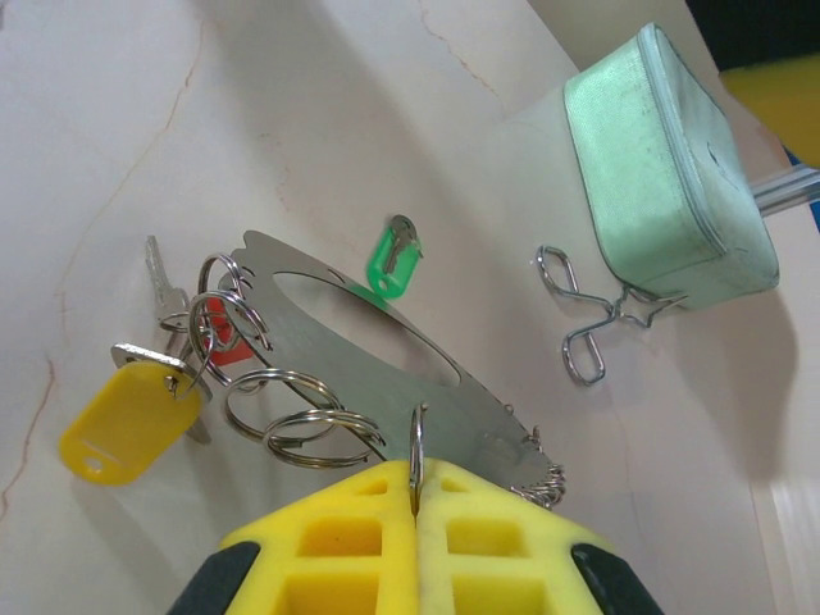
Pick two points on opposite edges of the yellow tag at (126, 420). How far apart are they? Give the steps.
True span ≈ 2.3 cm
Opposite edges: (98, 392), (160, 454)
Apparent span = sqrt((160 - 98)^2 + (454 - 392)^2) = 88 px
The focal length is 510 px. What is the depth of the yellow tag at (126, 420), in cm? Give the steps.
Distance = focal length * true span / apparent span = 510 * 2.3 / 88 = 13.3 cm
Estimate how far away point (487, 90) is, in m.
0.384
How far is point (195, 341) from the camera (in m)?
0.144
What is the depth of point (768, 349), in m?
0.633
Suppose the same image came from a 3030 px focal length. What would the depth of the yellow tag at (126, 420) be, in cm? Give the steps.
Distance = focal length * true span / apparent span = 3030 * 2.3 / 88 = 79.2 cm
